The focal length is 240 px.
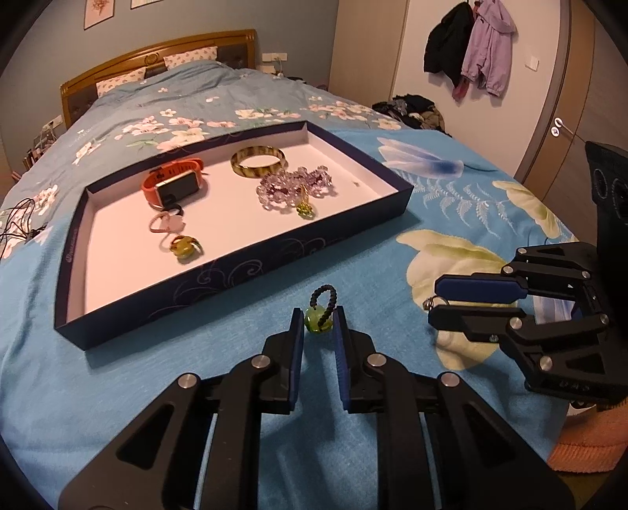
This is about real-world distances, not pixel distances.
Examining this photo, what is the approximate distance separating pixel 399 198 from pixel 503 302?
120 millimetres

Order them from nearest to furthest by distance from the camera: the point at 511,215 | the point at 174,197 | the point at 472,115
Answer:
the point at 174,197 < the point at 511,215 < the point at 472,115

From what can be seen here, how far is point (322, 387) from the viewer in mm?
113

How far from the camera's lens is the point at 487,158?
119.1cm

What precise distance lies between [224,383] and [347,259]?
0.13m

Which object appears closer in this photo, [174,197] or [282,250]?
[282,250]

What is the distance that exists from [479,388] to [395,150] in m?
0.32

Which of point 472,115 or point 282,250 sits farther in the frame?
point 472,115

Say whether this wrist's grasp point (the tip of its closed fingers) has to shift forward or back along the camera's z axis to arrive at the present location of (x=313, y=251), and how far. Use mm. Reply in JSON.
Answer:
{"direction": "forward", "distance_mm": 43}

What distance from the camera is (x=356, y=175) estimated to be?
254mm

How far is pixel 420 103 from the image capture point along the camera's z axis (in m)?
1.32

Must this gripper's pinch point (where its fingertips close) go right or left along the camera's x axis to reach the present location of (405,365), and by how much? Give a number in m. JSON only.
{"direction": "right", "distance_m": 0.052}

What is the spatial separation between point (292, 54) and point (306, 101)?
162.0cm

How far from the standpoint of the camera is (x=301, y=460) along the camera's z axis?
0.09m

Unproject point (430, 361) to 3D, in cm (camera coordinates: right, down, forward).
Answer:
(7.0, 6.6, 12.6)

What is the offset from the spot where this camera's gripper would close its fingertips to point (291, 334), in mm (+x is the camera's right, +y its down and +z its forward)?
(-10, -1, -34)

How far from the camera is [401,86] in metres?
1.50

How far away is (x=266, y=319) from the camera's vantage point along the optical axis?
138 millimetres

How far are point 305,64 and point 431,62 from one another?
1357 millimetres

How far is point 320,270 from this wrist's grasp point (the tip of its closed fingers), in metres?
0.04

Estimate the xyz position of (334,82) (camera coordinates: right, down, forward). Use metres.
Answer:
(0.193, -1.806, 2.103)

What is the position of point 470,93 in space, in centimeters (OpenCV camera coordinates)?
(99.8, -103.1, 106.9)

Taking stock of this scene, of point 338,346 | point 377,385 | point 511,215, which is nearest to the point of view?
point 377,385

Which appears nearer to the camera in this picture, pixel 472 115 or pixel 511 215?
pixel 511 215

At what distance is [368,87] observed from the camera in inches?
69.93

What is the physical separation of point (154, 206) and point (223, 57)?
2.04m

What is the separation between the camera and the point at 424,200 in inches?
9.58
